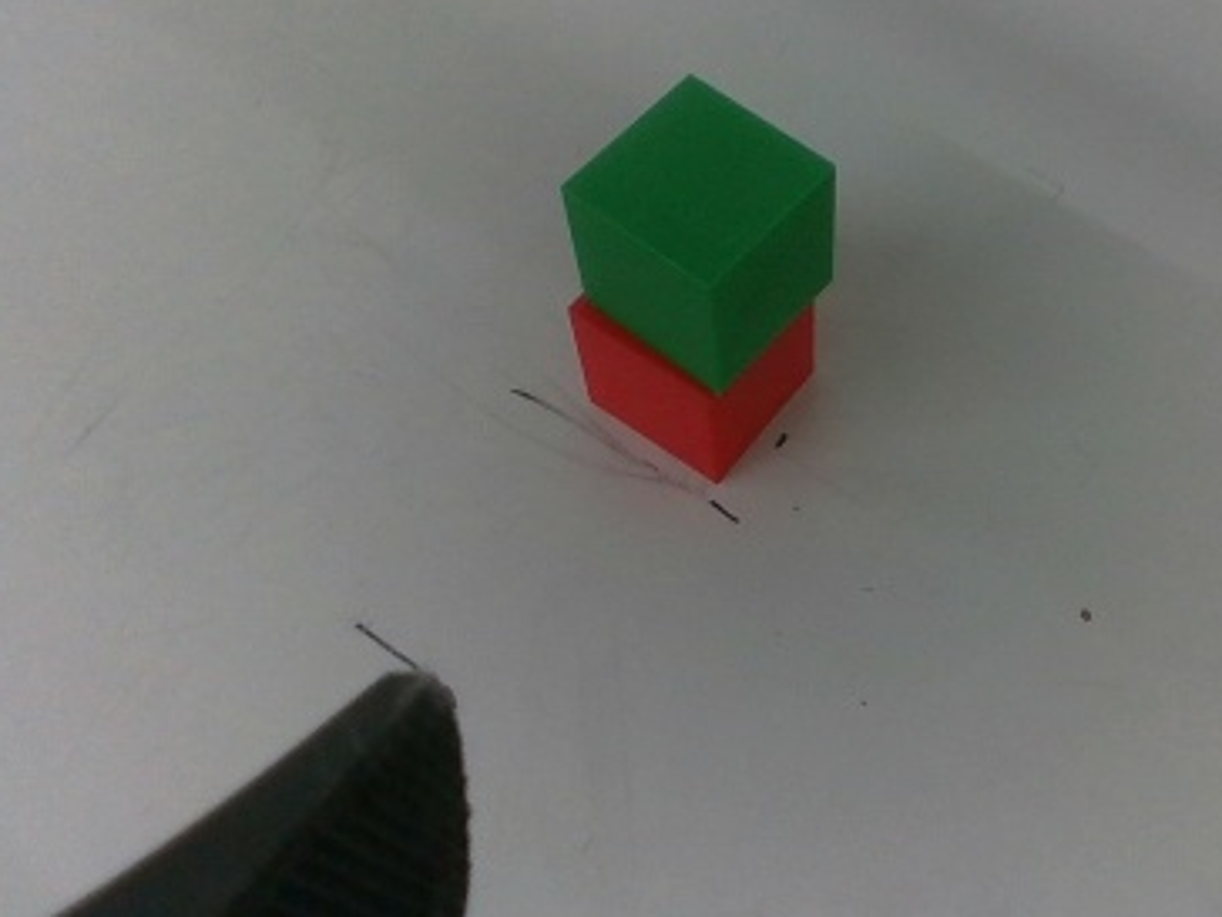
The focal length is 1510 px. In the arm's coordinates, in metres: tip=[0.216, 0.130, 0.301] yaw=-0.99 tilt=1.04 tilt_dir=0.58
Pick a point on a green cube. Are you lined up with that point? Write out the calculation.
Green cube: pixel (699, 206)
Going straight down, the gripper lands: below the image
Error right in the image ≈ -0.035 m
Error up in the image ≈ 0.218 m
Image right, in the arm's axes = (cos(yaw), sin(yaw)) = (cos(-0.99), sin(-0.99)) = (0.549, -0.836)
Image up, in the arm's axes = (-sin(yaw), cos(yaw)) = (0.836, 0.549)
Move = error right · image right + error up · image up = -0.035 · (0.549, -0.836) + 0.218 · (0.836, 0.549) = (0.163, 0.149) m
Goal = tip + move = (0.216, 0.130) + (0.163, 0.149) = (0.379, 0.279) m
Distance to move = √(0.163² + 0.149²) = 0.221 m
Lined up (within 0.02 m)? 0.221 ≥ 0.02, so no
